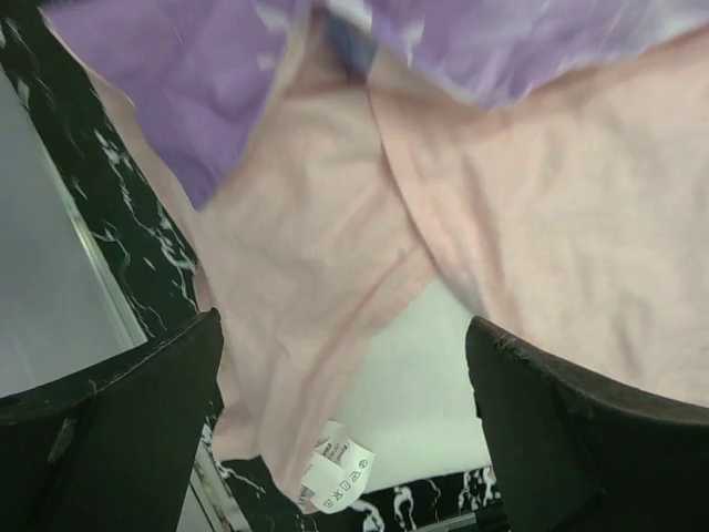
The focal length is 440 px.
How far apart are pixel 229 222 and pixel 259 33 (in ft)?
0.280

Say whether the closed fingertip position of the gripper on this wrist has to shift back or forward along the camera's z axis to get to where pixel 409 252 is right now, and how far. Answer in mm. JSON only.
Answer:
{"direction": "forward", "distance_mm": 41}

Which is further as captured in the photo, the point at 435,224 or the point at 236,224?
the point at 236,224

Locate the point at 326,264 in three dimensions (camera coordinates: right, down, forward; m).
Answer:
(-0.009, -0.002, 0.201)

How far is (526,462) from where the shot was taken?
0.096 metres

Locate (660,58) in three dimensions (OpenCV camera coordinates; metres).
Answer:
(0.120, -0.081, 0.164)

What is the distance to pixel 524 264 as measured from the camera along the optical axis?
7.22 inches

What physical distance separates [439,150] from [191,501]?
44.0 centimetres

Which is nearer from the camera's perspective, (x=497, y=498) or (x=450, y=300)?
(x=450, y=300)

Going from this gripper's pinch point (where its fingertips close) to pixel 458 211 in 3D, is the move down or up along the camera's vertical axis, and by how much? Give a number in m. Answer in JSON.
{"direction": "up", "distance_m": 0.043}

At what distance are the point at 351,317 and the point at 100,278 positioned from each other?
0.288m

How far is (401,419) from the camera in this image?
22.8cm

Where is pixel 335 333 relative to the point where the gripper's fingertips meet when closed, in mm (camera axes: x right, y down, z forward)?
(-4, 12, 61)

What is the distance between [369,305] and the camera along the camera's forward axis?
201mm

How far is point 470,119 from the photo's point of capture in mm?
171

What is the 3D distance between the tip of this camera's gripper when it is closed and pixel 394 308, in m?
0.058

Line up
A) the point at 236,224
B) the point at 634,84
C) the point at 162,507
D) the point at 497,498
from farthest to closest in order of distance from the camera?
the point at 497,498
the point at 236,224
the point at 634,84
the point at 162,507

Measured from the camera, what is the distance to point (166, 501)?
0.104m

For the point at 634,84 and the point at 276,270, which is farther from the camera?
the point at 276,270

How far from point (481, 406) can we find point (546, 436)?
4.3 centimetres

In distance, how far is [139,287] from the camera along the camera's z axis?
38.8cm

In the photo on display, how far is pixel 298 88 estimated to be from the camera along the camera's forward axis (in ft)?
0.600

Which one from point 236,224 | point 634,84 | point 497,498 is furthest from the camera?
point 497,498

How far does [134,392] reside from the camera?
8.8 cm

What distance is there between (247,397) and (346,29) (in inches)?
7.46

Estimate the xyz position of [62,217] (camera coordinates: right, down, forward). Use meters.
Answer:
(-0.245, -0.044, 0.370)

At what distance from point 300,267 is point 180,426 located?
105mm
